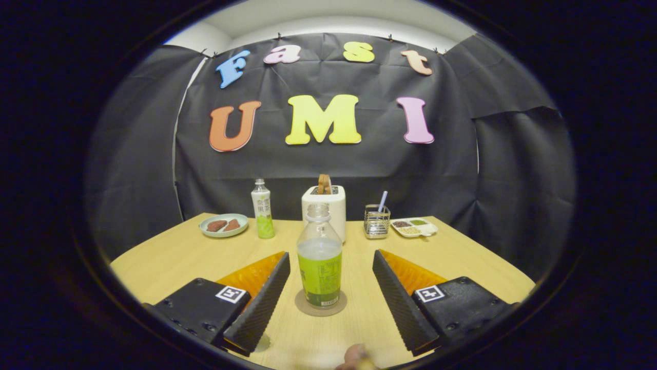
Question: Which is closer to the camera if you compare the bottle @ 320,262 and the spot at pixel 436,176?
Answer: the bottle @ 320,262

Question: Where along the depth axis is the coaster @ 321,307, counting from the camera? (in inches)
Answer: 8 inches

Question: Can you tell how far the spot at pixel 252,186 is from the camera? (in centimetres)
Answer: 68 centimetres

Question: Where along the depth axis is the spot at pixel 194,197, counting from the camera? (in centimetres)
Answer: 67 centimetres

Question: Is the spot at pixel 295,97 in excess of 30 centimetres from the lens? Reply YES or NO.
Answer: YES

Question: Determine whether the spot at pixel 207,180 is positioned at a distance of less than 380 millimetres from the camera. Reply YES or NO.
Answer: NO

